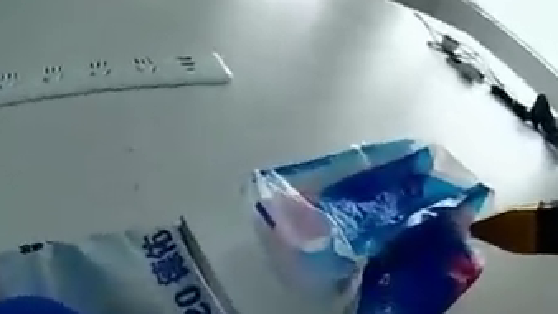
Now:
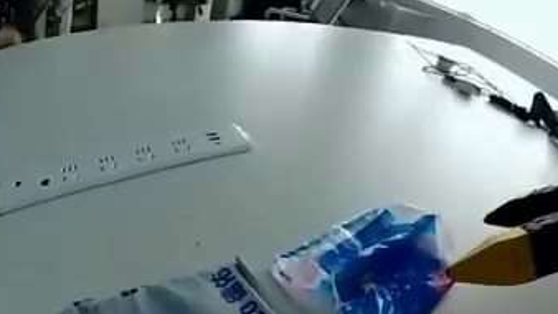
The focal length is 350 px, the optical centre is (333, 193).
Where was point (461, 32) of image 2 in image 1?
[467, 19]
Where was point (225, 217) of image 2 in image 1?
[178, 160]
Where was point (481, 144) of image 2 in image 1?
[482, 133]
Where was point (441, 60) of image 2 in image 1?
[447, 39]
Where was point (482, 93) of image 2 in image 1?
[485, 81]
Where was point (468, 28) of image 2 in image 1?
[474, 18]
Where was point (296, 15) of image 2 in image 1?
out of view
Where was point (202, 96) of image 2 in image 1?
[184, 18]
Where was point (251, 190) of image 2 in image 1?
[218, 132]
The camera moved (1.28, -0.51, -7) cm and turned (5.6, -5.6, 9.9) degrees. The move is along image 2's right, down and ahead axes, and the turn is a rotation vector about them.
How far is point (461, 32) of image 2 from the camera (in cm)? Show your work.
Match in image 1: (467, 19)
Lens distortion: too large to triangulate
Depth by eye: about 206.6 cm
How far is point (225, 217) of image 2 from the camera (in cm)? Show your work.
Match in image 1: (178, 160)
Lens distortion: too large to triangulate
Depth by eye: about 29.2 cm
